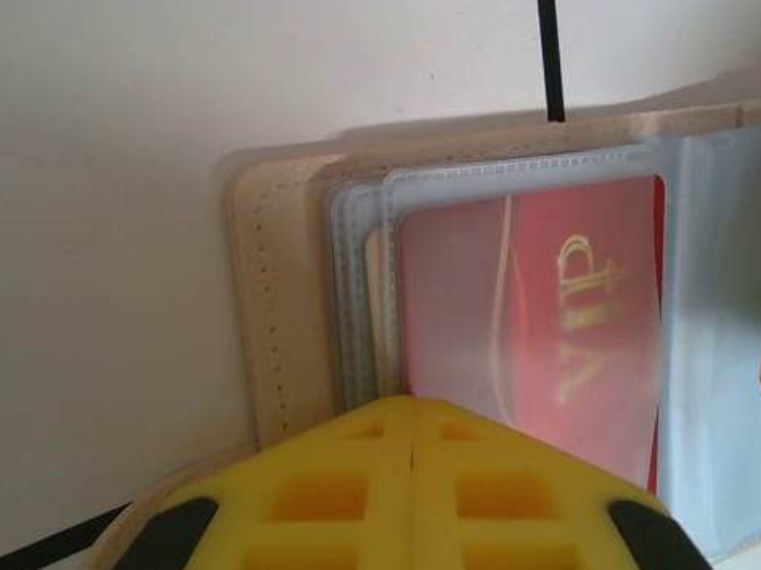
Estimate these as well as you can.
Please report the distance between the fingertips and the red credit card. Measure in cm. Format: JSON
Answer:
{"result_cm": 2.8}
